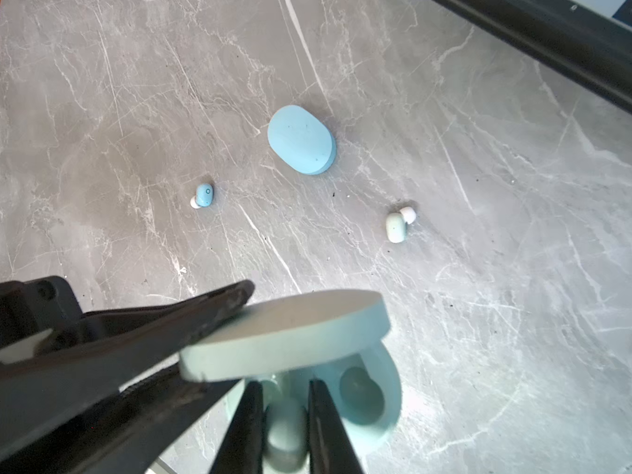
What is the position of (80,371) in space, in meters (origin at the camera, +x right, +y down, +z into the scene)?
(-0.053, 0.028, 0.067)

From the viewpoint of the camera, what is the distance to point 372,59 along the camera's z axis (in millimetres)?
250

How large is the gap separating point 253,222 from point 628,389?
0.933ft

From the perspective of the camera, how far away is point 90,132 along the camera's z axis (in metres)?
0.34

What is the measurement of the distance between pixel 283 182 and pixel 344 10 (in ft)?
0.47

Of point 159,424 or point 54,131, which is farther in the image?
point 54,131

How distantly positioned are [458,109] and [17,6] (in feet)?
1.78

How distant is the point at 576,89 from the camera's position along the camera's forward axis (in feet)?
0.72

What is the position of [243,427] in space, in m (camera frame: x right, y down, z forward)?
(-0.017, 0.041, 0.075)

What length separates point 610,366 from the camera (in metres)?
0.23

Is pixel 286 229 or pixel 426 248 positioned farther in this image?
pixel 286 229

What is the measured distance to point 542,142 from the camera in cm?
22.7

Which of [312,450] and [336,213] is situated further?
[336,213]

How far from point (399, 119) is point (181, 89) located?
215 millimetres

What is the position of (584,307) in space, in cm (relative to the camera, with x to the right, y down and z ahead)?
(17.6, 4.2, 23.0)

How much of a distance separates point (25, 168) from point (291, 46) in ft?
1.25

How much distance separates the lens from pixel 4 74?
372mm

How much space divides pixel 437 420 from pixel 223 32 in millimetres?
364

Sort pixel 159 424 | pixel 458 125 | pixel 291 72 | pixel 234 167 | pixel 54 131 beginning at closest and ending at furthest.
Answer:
pixel 159 424
pixel 458 125
pixel 291 72
pixel 234 167
pixel 54 131

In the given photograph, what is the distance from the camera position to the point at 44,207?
0.37 meters

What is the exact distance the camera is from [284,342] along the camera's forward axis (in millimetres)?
71

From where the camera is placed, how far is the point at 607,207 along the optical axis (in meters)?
0.22

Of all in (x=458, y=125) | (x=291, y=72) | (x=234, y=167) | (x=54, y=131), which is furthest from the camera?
(x=54, y=131)
